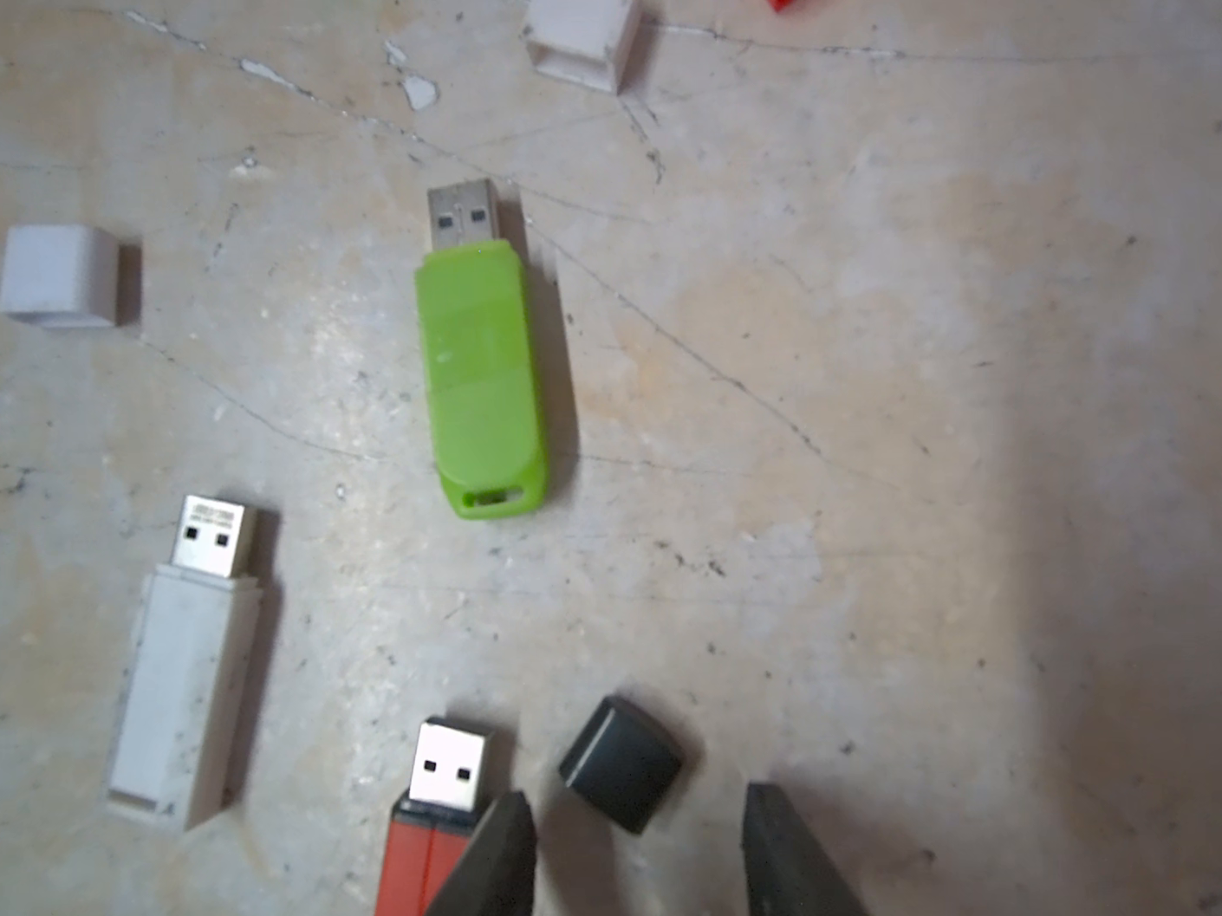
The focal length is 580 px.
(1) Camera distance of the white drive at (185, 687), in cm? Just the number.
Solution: 10.2
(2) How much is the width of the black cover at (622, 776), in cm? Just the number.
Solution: 1.8
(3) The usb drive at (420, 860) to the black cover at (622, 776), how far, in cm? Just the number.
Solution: 3.6
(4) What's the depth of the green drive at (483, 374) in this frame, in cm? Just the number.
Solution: 9.9
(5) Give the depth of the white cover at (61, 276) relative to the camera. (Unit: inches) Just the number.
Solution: 4.2
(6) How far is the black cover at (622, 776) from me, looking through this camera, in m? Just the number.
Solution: 0.098
